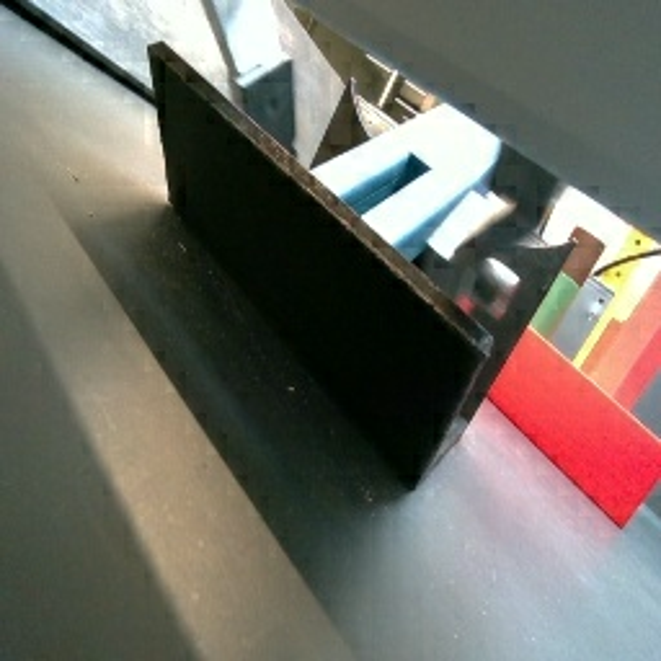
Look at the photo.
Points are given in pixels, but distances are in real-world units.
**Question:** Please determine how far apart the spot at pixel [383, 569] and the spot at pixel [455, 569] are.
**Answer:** 2.7 centimetres

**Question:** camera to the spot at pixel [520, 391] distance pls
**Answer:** 29.7 centimetres

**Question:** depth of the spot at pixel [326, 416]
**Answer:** 10.9 centimetres

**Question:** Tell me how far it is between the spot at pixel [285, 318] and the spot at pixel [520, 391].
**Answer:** 23.8 centimetres

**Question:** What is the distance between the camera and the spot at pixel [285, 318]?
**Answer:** 12.2 centimetres

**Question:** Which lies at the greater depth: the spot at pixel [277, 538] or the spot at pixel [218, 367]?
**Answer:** the spot at pixel [218, 367]

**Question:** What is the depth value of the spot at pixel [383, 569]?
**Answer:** 7.6 centimetres

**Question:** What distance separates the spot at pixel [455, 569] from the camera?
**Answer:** 9.3 centimetres

